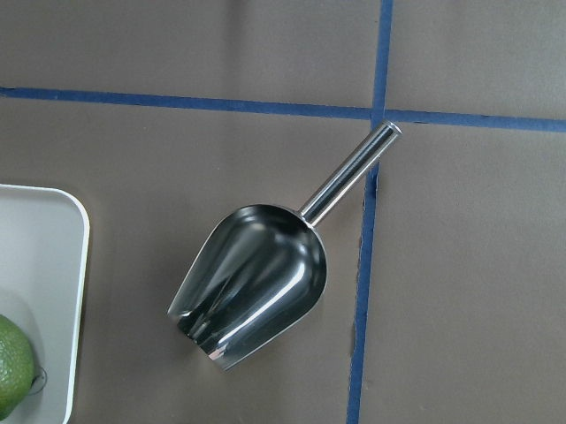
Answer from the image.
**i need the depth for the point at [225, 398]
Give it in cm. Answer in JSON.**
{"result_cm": 35.7}

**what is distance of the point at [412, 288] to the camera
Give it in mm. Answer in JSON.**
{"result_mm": 348}

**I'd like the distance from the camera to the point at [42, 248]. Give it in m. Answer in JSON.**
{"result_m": 0.366}

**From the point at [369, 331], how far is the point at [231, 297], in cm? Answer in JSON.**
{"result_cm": 12.2}

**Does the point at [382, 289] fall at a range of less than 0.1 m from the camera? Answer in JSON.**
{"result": false}

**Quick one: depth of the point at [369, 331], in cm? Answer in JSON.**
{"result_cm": 35.0}

